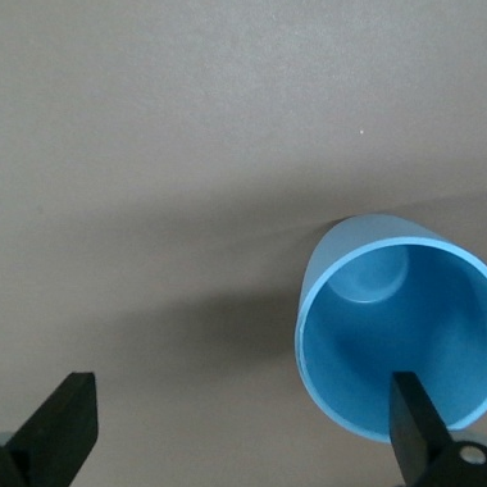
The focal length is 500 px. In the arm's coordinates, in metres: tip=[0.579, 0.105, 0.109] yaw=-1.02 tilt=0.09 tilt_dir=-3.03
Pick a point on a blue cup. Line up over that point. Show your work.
Blue cup: pixel (395, 299)
Where the gripper would land: (265, 271)
Gap right in the image ≈ 0.072 m
Gap up in the image ≈ -0.016 m
Image right, in the arm's axes = (cos(yaw), sin(yaw)) = (cos(-1.02), sin(-1.02)) = (0.523, -0.852)
Image up, in the arm's axes = (-sin(yaw), cos(yaw)) = (0.852, 0.523)
Move = gap right × image right + gap up × image up = 0.072 × (0.523, -0.852) + (-0.016) × (0.852, 0.523) = (0.024, -0.070) m
Target = tip + move = (0.579, 0.105) + (0.024, -0.070) = (0.603, 0.035) m
Length of the move = √(0.024² + (-0.070)²) = 0.074 m
Lined up before moving (within 0.02 m)? 0.074 ≥ 0.02, so no
